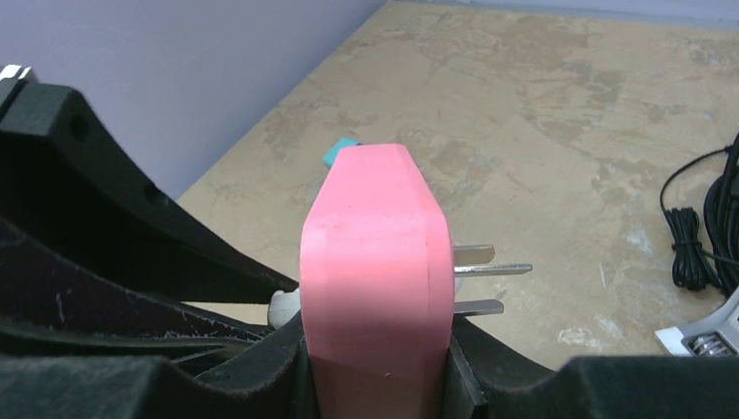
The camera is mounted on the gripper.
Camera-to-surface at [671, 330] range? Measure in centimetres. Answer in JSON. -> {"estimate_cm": 25.3}
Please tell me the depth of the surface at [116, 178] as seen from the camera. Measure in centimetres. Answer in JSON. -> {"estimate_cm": 13.5}
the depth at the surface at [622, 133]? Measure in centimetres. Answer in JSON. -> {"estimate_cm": 37.1}
